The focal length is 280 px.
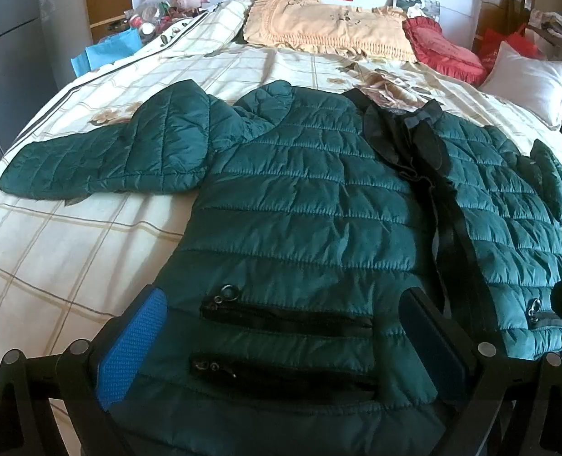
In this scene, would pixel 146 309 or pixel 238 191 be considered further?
pixel 238 191

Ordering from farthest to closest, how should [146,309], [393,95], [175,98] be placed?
[393,95], [175,98], [146,309]

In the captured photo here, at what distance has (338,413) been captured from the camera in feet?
0.404

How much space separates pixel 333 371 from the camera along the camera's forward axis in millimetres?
145

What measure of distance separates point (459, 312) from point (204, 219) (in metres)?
0.213

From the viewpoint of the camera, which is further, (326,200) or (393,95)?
(393,95)

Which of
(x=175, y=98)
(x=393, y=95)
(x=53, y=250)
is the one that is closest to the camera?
(x=53, y=250)

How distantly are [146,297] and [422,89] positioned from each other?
2.183 ft

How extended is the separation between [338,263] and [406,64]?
3.136 feet

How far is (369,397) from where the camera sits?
128 millimetres

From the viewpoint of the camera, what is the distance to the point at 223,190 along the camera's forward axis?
9.54 inches

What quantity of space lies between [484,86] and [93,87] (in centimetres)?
127.0

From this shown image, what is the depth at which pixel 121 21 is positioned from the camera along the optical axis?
0.838 meters

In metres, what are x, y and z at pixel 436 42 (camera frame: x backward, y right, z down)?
(-0.794, 0.612, -0.717)

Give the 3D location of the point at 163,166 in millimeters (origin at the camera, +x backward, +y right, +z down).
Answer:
(-261, -119, -61)

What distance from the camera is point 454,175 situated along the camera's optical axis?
28.1cm

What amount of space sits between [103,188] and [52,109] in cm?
42.4

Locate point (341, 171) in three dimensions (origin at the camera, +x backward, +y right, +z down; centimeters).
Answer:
(-26.4, 5.9, -5.5)

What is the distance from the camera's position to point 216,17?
0.812 metres

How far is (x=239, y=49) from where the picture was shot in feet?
2.429

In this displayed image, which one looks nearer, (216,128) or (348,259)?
(348,259)

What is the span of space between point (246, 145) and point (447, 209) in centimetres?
21.2

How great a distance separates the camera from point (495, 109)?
49.6cm
